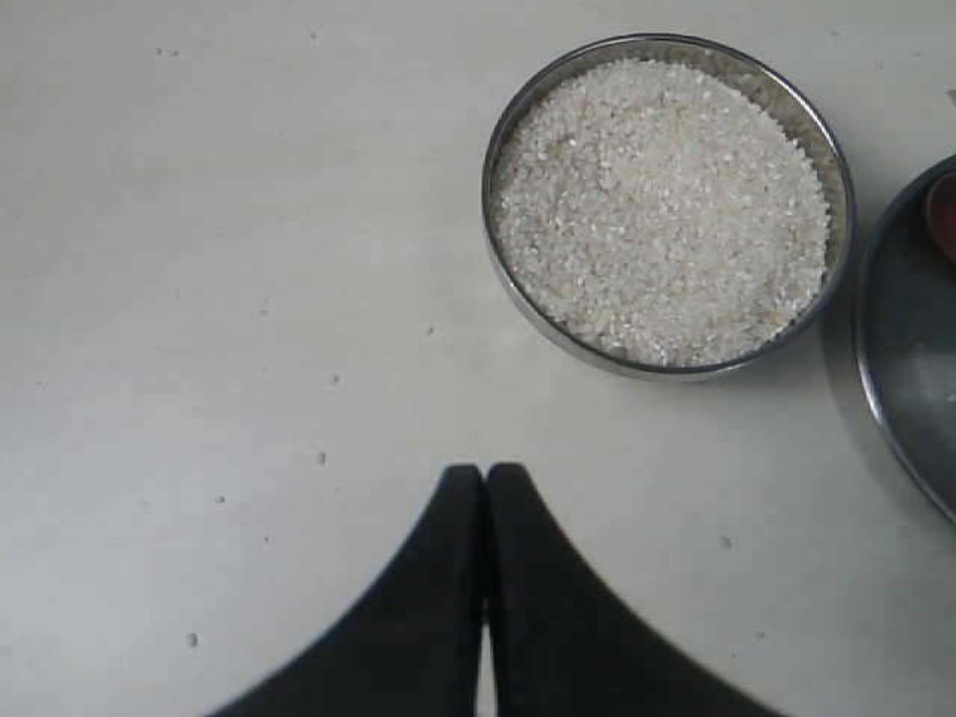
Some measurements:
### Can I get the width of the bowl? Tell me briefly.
Measured across, the bowl comes to 13.7 centimeters.

